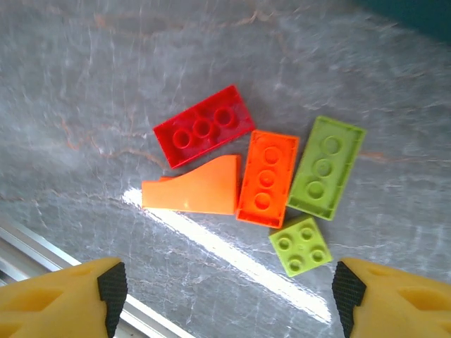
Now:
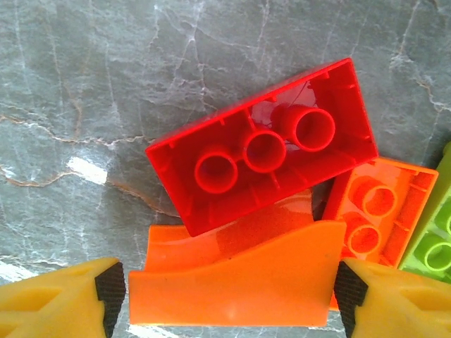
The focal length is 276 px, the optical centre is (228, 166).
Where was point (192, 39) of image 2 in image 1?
[179, 86]
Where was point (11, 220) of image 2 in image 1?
[99, 174]
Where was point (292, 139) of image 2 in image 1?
[215, 122]
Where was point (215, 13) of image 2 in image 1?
[188, 74]
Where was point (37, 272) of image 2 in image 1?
[107, 203]
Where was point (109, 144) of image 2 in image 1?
[143, 136]
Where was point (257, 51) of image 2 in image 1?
[208, 88]
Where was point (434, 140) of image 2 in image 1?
[308, 126]
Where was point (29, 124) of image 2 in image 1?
[111, 128]
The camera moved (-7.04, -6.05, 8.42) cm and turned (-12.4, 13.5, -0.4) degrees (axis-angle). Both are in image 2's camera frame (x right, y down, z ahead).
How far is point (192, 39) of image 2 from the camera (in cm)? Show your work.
In image 1: (179, 86)
Lens distortion: small
With the camera's turn undone = (179, 86) rotated by (12.4, -13.5, 0.4) degrees = (99, 5)
Shift in x = 99 - 192 = -93 px
Pixels from centre = 99 - 228 = -129 px
Depth = (focal length * move right - pixels from centre * move ahead) / shift = (276 * (-7.04) - (-129) * 8.42) / (-93) = (-1943.04 - (-1086.18)) / (-93) = -856.86 / (-93) = 9.2 cm
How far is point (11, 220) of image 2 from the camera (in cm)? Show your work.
In image 1: (99, 174)
Lens distortion: small
With the camera's turn undone = (99, 174) rotated by (12.4, -13.5, 0.4) degrees = (4, 108)
Shift in y = 108 - 220 = -112 px
Pixels from centre = 108 - 166 = -58 px
Depth = (focal length * move down - pixels from centre * move ahead) / shift = (276 * (-6.05) - (-58) * 8.42) / (-112) = (-1669.8 - (-488.36)) / (-112) = -1181.44 / (-112) = 10.5 cm
